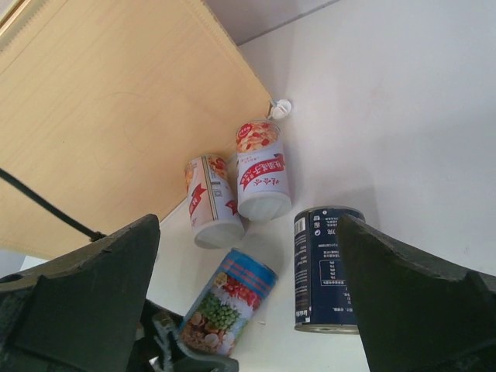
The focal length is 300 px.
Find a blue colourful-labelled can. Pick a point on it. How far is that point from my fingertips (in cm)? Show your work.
Where the fingertips would meet: pixel (246, 220), depth ≈ 14.9 cm
Blue colourful-labelled can: pixel (212, 325), depth ≈ 29.4 cm
Forward = object depth - fingertip depth = 29.4 - 14.9 = 14.5 cm
Right of the fingertips ≈ -3.5 cm
Down from the fingertips ≈ 12.0 cm
Distance = √(forward² + right² + down²) = √(14.5² + (-3.5)² + 12.0²) = 19.1 cm
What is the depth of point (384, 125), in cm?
37.5
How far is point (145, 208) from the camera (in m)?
0.466
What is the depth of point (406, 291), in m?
0.081
